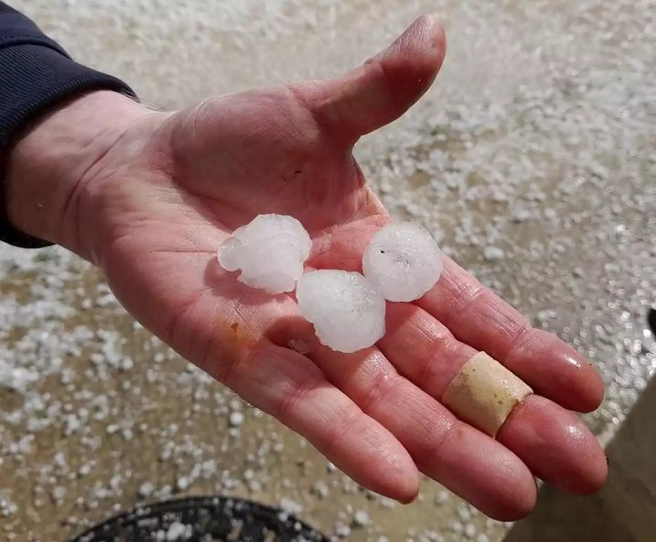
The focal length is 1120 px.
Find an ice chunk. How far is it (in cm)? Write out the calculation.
Pixel: (267, 253)
Opposite edges: (218, 260), (311, 245)
Apparent size = √((311 − 218)² + (260 − 245)²) = 94 px
Actual size ≈ 2.9 cm
Distance from the camera = focal length × actual size / apparent size = 1120 × 2.9 / 94 = 34.6 cm
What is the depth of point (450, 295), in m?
0.35
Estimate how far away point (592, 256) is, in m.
0.50
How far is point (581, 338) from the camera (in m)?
0.47
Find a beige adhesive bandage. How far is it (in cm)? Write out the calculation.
Pixel: (484, 393)
Opposite edges: (442, 401), (530, 387)
Apparent size = √((530 − 442)² + (401 − 387)²) = 89 px
Actual size ≈ 2.6 cm
Distance from the camera = focal length × actual size / apparent size = 1120 × 2.6 / 89 = 32.7 cm
